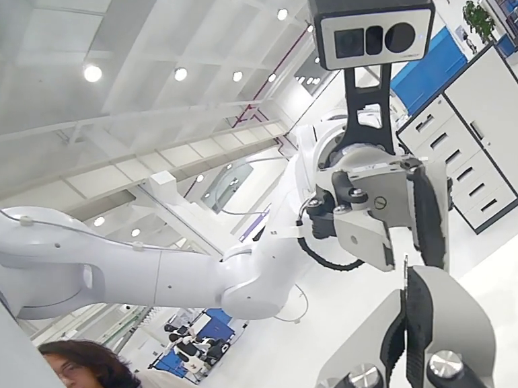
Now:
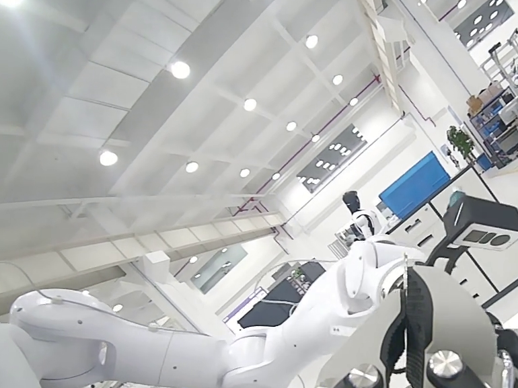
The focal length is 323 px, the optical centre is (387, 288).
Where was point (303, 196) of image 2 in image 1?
[303, 100]
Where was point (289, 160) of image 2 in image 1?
[284, 57]
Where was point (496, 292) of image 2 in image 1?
[516, 196]
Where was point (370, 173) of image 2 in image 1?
hidden
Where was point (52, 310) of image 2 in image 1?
[23, 234]
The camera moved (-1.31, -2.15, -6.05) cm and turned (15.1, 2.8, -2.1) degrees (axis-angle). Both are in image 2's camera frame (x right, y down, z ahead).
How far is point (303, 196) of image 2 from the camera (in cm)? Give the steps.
Same point in image 1: (303, 100)
Lens distortion: small
Corrected for the turn = (303, 100) rotated by (-15.1, -2.8, 2.1) degrees = (301, 196)
Parallax in x = 301 - 303 = -2 px, too small to triangulate
Depth ≈ 629.5 cm
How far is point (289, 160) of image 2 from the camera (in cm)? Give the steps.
Same point in image 1: (284, 57)
Lens distortion: too large to triangulate
Depth ≈ 622.9 cm
